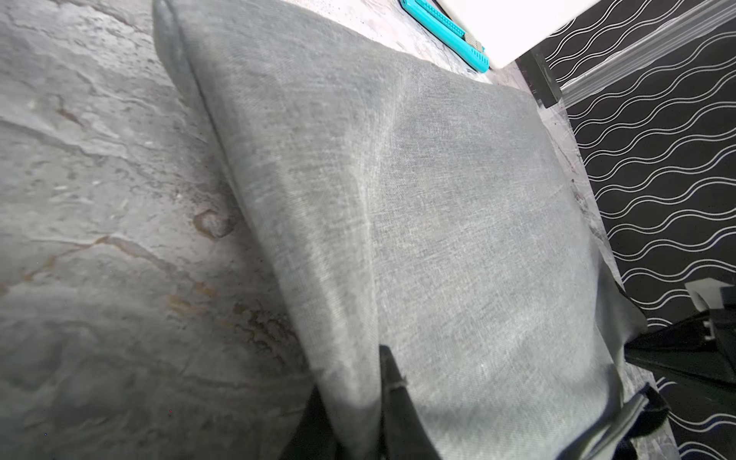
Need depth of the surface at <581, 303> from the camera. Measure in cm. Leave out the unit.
19.8
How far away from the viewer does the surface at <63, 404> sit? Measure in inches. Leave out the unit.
2.8
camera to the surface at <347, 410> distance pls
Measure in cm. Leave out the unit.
6.8
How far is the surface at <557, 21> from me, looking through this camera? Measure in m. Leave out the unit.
0.288
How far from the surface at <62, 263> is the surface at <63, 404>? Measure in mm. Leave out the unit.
37
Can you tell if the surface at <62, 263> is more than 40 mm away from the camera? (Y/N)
Y
